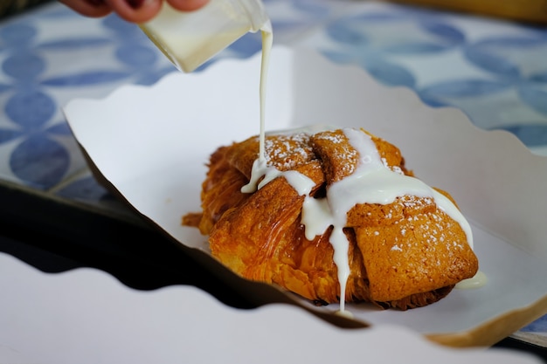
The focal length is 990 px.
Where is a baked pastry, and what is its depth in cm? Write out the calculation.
Location: (332, 220)
Endpoints: (204, 186), (476, 259)
Apparent size = sqrt((476 - 204)^2 + (259 - 186)^2) = 282 px
Physical size: about 12.0 cm
Distance from the camera = focal length * physical size / apparent size = 990 * 12.0 / 282 = 42.1 cm
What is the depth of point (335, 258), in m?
0.414
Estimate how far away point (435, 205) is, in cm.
43.0
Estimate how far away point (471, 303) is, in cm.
42.3
